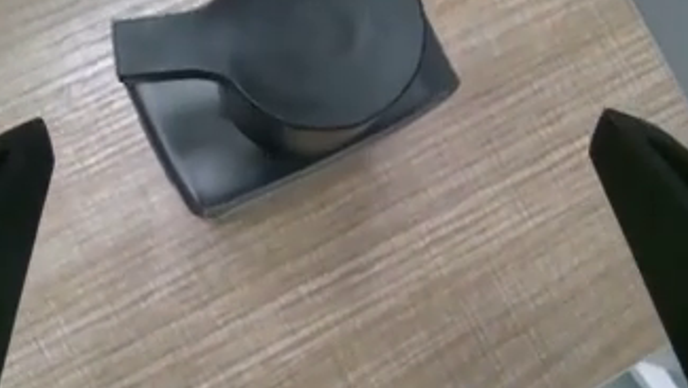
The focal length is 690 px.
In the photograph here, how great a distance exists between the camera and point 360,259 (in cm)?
23.2

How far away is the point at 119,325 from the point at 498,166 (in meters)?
0.137

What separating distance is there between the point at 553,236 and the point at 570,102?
4.7cm

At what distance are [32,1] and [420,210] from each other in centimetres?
14.8

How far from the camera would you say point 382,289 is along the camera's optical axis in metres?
0.233

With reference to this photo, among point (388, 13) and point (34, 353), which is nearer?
point (388, 13)

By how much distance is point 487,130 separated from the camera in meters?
0.243

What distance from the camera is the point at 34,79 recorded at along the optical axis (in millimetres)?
217

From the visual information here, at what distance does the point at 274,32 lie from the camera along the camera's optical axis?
0.433ft

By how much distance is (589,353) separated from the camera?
0.799 ft

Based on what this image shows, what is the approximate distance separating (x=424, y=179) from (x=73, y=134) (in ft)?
0.388

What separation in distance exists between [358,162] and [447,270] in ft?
0.153

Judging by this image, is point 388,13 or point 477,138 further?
point 477,138

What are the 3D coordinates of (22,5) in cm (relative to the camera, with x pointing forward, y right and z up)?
(21.8, -10.8, 6.3)

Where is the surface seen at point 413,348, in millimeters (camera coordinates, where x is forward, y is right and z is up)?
(234, 22, -51)

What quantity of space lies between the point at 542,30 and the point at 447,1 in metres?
0.035

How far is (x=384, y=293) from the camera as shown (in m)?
0.233

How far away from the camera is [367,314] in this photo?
0.232 meters

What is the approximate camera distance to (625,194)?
0.117 metres

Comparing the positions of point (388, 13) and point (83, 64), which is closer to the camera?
point (388, 13)

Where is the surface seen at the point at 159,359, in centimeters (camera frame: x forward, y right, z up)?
(21.9, -6.0, -5.3)
